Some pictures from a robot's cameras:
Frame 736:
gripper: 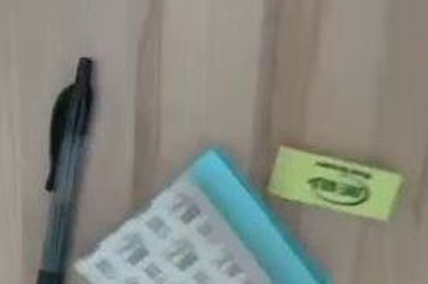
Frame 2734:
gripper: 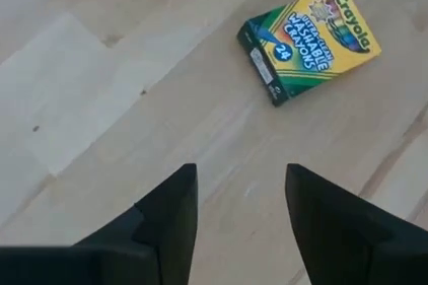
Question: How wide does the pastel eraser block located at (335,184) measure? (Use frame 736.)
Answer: Something like 0.020 m.

